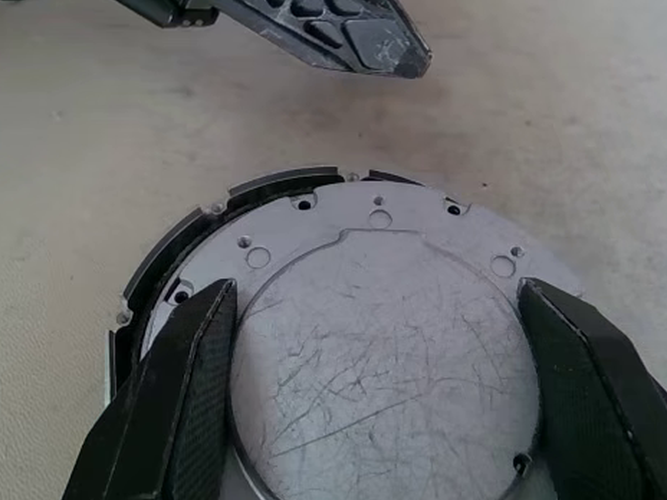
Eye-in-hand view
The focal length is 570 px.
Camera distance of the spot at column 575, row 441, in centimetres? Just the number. 8.4
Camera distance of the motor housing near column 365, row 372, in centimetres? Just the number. 9.7
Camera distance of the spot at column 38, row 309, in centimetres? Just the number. 14.7
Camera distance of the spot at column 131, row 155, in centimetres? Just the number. 17.6
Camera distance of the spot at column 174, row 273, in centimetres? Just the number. 11.5
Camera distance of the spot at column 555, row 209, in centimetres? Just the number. 16.3
